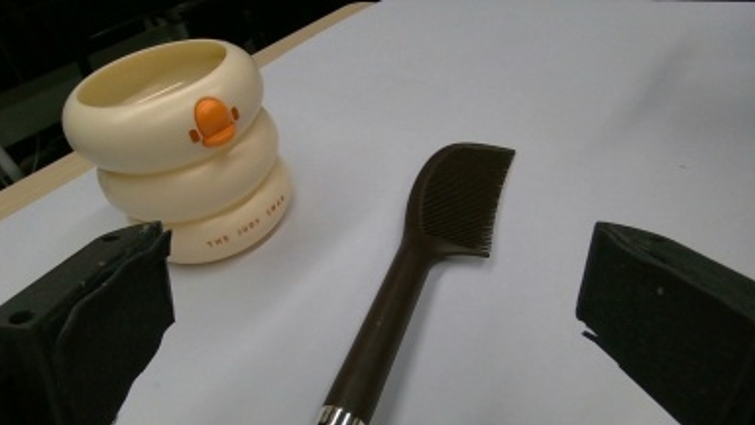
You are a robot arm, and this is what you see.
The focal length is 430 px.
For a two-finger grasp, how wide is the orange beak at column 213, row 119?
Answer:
0.6 in
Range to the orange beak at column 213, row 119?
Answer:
7.6 in
